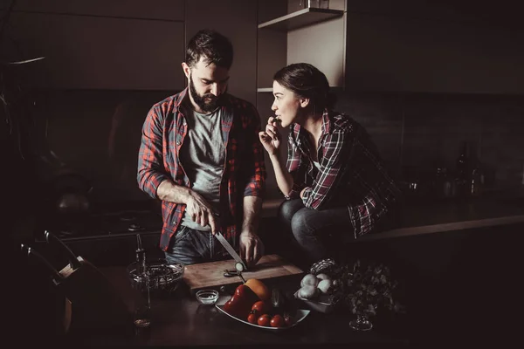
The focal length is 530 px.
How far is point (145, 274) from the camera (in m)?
1.673
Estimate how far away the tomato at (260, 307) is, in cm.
153.5
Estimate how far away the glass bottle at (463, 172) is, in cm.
373.2
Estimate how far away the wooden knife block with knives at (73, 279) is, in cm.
146.2
